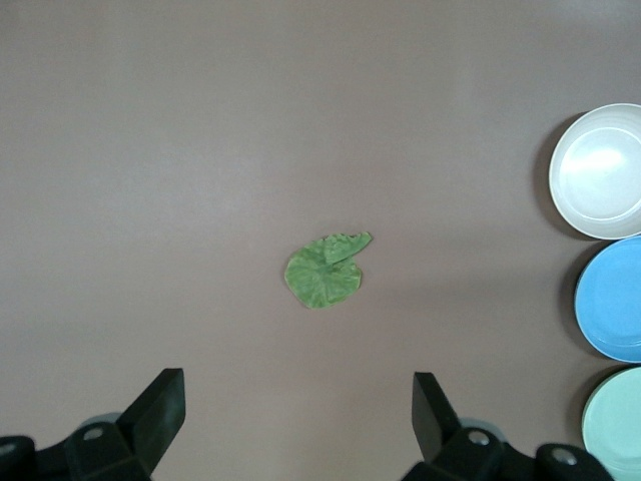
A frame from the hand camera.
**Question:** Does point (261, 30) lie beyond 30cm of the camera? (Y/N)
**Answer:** Y.

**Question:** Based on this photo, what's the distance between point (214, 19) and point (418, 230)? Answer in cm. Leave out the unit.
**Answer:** 43

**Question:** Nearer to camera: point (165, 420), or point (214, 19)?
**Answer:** point (165, 420)

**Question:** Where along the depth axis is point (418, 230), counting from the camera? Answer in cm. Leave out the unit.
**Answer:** 60

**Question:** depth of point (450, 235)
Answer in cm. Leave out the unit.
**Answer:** 60

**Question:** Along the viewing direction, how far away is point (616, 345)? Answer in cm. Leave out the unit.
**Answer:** 60

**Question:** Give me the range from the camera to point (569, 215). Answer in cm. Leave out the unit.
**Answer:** 58

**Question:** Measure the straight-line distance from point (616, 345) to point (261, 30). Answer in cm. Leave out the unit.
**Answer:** 72

